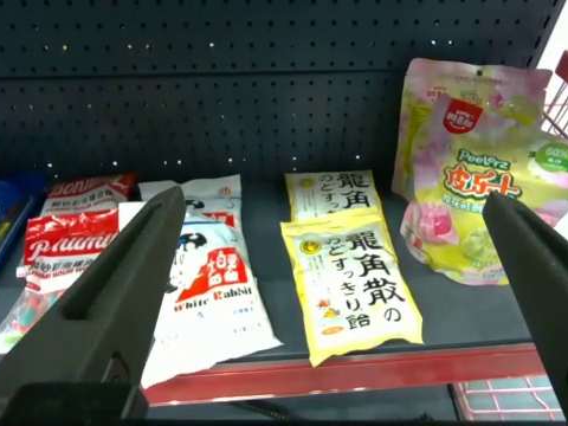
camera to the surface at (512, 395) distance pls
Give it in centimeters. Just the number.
61

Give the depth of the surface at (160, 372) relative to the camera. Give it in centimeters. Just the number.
32

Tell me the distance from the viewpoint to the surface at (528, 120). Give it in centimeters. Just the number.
38

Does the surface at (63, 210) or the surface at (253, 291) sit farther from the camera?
surface at (63, 210)

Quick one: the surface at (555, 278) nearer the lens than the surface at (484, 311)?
yes

